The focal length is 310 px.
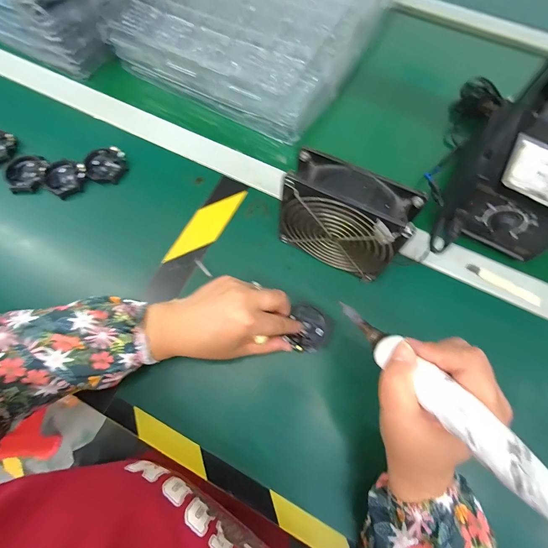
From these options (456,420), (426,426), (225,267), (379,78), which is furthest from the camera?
(379,78)

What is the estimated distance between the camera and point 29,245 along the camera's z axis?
0.388m

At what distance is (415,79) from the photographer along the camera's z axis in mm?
587

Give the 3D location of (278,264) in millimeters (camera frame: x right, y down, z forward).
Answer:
(6, -13, 414)

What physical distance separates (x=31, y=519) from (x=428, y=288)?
396mm

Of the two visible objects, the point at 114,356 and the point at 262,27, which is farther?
the point at 262,27

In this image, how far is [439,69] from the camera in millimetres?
564

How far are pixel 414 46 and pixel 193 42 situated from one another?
399 mm

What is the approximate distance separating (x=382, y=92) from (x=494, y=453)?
65.8cm

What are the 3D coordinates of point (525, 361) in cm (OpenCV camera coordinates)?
(28.1, 9.8, 34.7)

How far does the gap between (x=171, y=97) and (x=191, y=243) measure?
11.48 inches

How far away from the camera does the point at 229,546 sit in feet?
0.722

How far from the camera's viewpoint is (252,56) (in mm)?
422

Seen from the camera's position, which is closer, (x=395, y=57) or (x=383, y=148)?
(x=395, y=57)

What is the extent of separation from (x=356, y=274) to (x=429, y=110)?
45.0 centimetres

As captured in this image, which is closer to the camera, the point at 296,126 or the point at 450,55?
the point at 296,126

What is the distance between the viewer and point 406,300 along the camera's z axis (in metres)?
0.384

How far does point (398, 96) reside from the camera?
2.003 ft

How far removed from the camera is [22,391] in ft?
0.841

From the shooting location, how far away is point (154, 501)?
0.704 ft

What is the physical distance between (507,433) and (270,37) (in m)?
0.503

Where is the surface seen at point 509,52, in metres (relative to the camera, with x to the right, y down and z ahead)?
(0.378, -0.356, 0.499)

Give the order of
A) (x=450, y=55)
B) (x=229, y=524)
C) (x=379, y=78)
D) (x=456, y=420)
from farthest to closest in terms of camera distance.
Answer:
(x=379, y=78) → (x=450, y=55) → (x=229, y=524) → (x=456, y=420)
